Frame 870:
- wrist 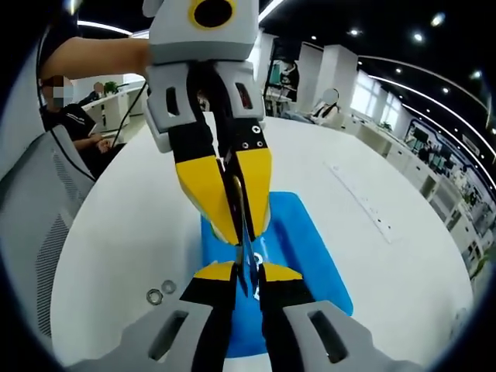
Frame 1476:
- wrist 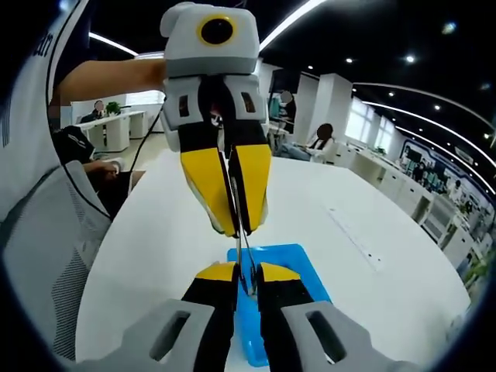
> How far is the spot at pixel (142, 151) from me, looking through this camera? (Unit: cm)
The spot at pixel (142, 151) sits about 264.1 centimeters away.
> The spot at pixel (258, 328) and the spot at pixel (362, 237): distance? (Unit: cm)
About 38.0 centimeters.
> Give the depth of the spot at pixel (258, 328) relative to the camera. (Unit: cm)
15.6 centimeters from the camera.
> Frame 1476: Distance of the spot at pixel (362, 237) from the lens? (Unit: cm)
Around 37.0 centimeters.
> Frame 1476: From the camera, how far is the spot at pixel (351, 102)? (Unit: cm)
It's roughly 391.8 centimeters from the lens.
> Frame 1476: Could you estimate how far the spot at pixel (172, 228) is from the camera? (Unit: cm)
It's about 29.6 centimeters away.
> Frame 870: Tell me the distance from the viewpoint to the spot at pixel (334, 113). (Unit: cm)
Roughly 182.1 centimeters.
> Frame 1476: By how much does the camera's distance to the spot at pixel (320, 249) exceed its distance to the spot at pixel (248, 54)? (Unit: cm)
Close to 21.9 centimeters.
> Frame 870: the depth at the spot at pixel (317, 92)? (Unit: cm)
Its depth is about 353.2 centimeters.
